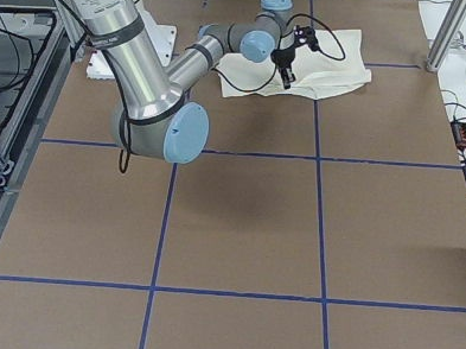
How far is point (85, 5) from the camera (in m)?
0.661
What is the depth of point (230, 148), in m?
1.254
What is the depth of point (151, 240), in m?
1.090
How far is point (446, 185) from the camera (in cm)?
118.4
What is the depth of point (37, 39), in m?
2.615
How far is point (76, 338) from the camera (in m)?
0.956
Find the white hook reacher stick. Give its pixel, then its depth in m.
(461, 40), 1.670 m
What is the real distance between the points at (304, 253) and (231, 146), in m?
0.374
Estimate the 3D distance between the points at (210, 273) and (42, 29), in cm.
225.0
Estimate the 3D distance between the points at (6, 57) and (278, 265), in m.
2.212
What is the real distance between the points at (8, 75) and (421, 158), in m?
2.204
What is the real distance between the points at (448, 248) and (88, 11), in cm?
96.1
